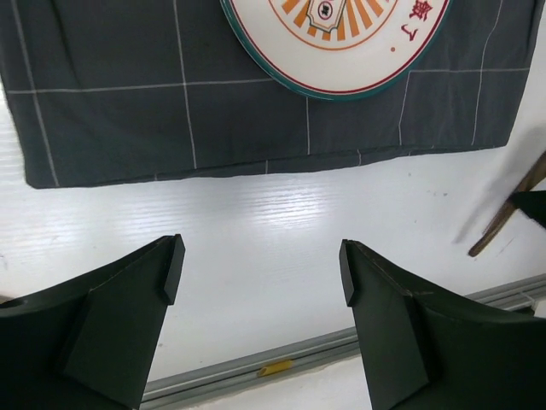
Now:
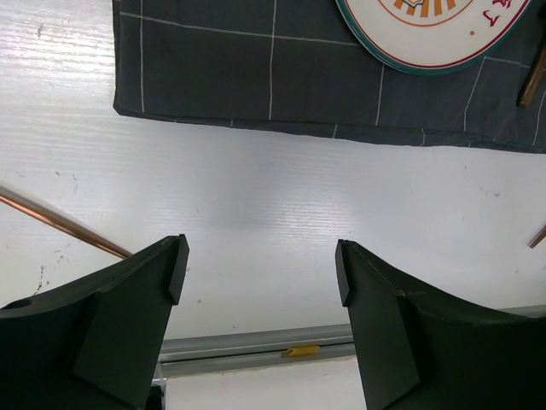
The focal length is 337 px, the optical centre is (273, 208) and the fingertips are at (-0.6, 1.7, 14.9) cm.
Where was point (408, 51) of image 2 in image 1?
[329, 78]
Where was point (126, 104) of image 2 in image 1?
[38, 182]
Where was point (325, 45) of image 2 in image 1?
[240, 86]
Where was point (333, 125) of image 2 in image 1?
[264, 162]
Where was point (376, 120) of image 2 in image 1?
[308, 150]
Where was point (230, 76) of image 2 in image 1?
[146, 132]
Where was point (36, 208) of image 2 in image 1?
out of view
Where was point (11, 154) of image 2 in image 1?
out of view
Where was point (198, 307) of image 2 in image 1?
[161, 351]
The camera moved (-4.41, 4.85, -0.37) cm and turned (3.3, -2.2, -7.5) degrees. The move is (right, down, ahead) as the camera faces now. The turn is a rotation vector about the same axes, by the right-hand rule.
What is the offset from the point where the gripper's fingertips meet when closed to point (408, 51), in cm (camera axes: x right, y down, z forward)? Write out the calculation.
Same point in image 1: (329, 78)
Lens distortion: small
Corrected for the turn = (329, 78) rotated by (-3.3, 2.2, 7.5) degrees = (356, 108)
Parallax in y = 108 - 51 = 57 px
Pixels from centre = 108 - 208 = -100 px
Depth = (focal length * move down - pixels from centre * move ahead) / parallax = (337 * 4.85 - (-100) * (-0.37)) / 57 = (1634.45 - 37) / 57 = 1597.45 / 57 = 28.0 cm
Right of the camera ~ 11.4 cm
Down from the camera ~ -13.1 cm
Offset = (right, down, depth) - fingertips = (11.4, -13.1, 28.0) - (-0.6, 1.7, 14.9) = (12.0, -14.8, 13.1) cm
Would closing now pinch that exact spot? no
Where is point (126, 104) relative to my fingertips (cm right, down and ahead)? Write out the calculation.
Same point in image 1: (38, 182)
Lens distortion: small
Corrected for the turn = (38, 182) rotated by (-3.3, 2.2, 7.5) degrees = (62, 173)
Parallax in y = 173 - 104 = 69 px
Pixels from centre = 173 - 208 = -35 px
Depth = (focal length * move down - pixels from centre * move ahead) / parallax = (337 * 4.85 - (-35) * (-0.37)) / 69 = (1634.45 - 12.95) / 69 = 1621.5 / 69 = 23.5 cm
Right of the camera = (x - centre x) * depth / focal length = (126 - 273) * 23.5 / 337 = -10.3 cm
Down from the camera = (y - centre y) * depth / focal length = (104 - 208) * 23.5 / 337 = -7.3 cm
Offset = (right, down, depth) - fingertips = (-10.3, -7.3, 23.5) - (-0.6, 1.7, 14.9) = (-9.7, -9.0, 8.6) cm
Would closing now pinch that exact spot? no
